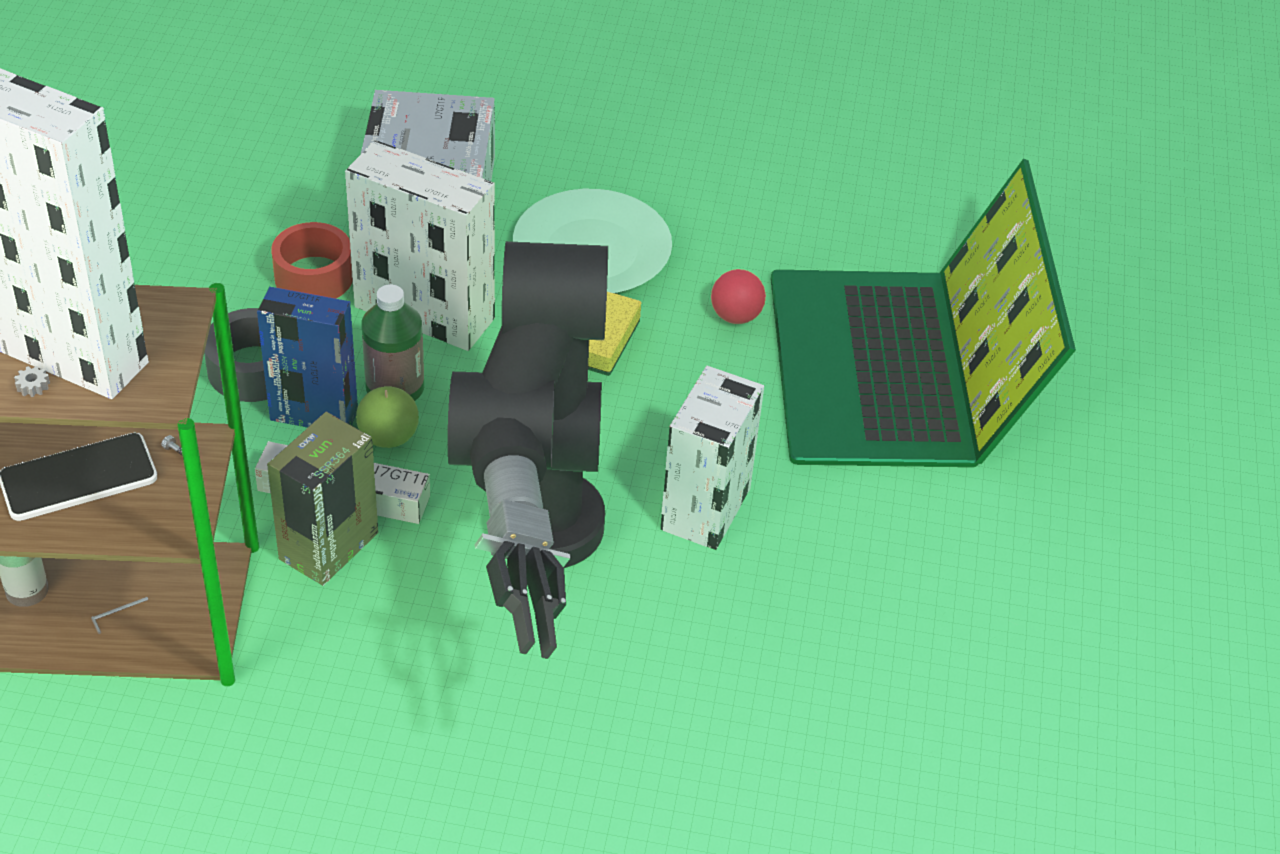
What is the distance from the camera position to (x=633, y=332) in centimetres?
244.5

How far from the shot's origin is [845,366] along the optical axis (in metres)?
2.409

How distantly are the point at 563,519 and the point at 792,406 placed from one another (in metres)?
0.347

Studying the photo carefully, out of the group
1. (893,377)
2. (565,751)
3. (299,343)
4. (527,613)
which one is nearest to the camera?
(527,613)

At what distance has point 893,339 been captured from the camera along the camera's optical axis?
244.4 cm

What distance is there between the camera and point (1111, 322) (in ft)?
8.216

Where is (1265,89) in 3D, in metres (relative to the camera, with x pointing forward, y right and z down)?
(2.855, 0.887, -0.479)

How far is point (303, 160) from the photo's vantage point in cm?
264.0

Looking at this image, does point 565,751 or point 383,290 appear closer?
point 565,751

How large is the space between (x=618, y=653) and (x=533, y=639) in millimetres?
307

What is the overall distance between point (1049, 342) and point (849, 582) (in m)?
0.347

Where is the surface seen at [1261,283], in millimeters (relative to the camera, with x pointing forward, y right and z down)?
(2569, 793, -183)

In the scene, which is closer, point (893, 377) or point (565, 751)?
point (565, 751)

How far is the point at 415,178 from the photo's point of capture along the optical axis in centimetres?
229.4

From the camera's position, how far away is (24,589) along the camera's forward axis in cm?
208.7

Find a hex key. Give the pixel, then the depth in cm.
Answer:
(113, 611), 210.5 cm

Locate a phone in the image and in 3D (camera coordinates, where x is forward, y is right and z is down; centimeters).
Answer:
(77, 476), at (197.5, -55.2, 4.9)

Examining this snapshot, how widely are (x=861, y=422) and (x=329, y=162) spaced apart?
0.803 meters

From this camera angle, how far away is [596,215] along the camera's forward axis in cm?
258.5
